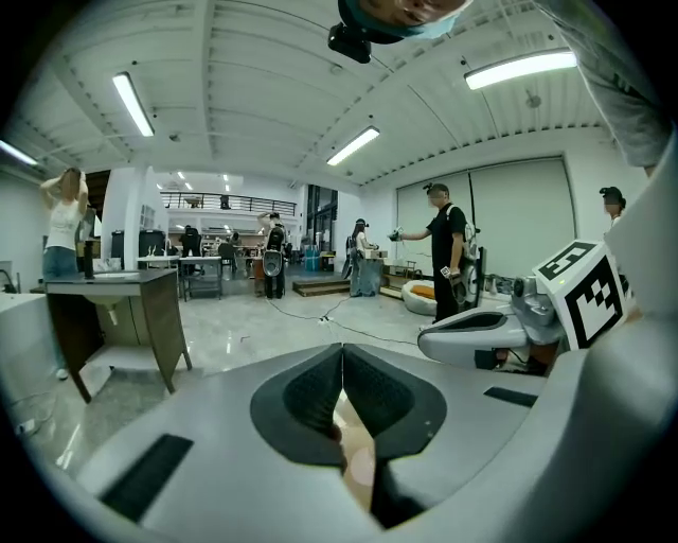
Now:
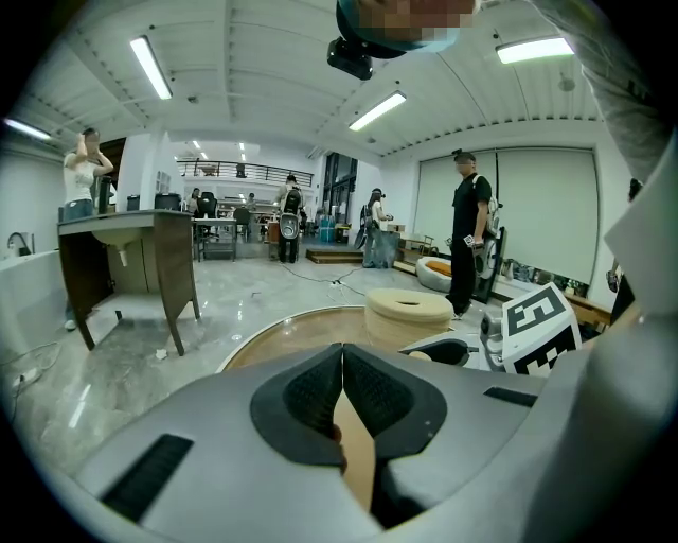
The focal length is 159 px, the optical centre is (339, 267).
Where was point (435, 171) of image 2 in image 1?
[412, 196]
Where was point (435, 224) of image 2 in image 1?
[417, 246]
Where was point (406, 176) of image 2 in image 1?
[384, 203]
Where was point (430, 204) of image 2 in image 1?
[410, 228]
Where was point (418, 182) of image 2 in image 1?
[397, 208]
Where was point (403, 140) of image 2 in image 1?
[379, 170]
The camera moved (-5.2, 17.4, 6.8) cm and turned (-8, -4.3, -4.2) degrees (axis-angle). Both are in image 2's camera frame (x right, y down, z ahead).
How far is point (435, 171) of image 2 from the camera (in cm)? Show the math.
Same point in image 1: (412, 196)
Lens distortion: too large to triangulate
Depth by eye ≈ 299.3 cm
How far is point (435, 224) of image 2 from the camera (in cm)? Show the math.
Same point in image 1: (417, 246)
Lens distortion: too large to triangulate
Depth by eye ≈ 321.3 cm
